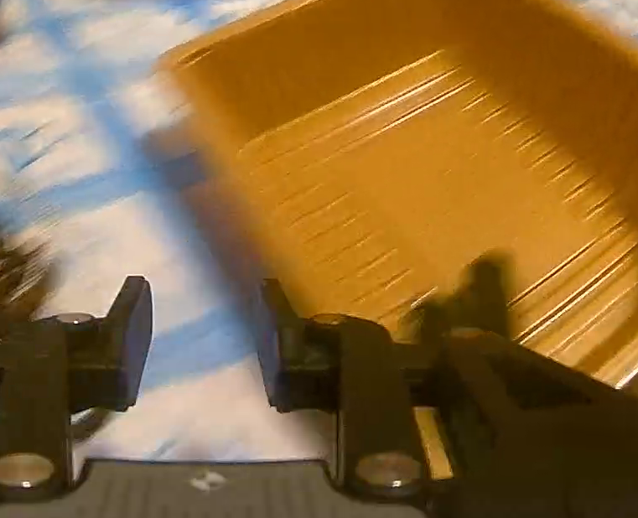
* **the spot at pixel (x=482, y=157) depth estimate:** 34.4 cm
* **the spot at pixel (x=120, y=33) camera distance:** 43.6 cm
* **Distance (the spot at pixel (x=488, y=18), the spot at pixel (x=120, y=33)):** 27.3 cm
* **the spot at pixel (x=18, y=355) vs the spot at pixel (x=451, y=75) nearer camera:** the spot at pixel (x=18, y=355)
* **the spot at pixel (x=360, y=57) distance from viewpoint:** 37.3 cm
